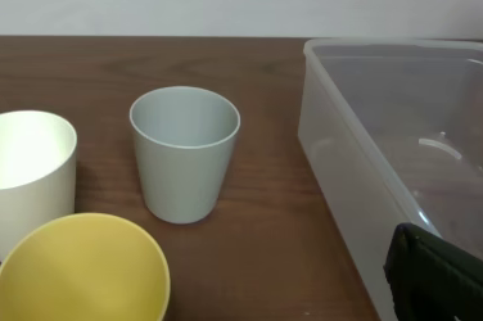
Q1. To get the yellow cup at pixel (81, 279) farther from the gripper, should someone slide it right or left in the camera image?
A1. left

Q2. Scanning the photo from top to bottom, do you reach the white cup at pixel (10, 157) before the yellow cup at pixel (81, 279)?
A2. yes

